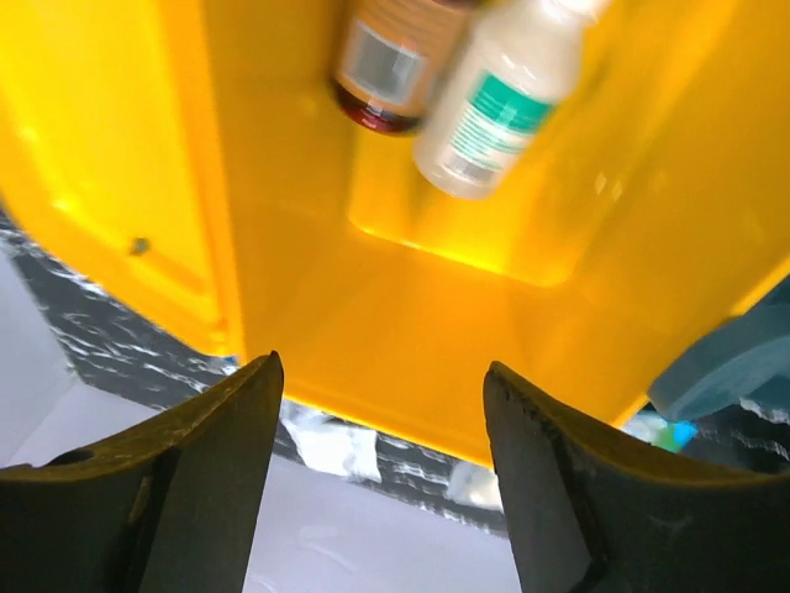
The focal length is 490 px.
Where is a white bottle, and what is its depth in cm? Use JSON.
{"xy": [520, 64], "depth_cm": 16.9}
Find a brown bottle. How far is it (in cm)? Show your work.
Location: (399, 43)
Edge pixels: (346, 34), (441, 72)
Apparent size = √((441 − 346)² + (72 − 34)²) = 102 px
Actual size ≈ 4.0 cm
Depth = focal length × actual size ÷ apparent size = 490 × 4.0 ÷ 102 = 19.2 cm
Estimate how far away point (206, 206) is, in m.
0.16
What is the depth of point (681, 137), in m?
0.19
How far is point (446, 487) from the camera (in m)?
0.56
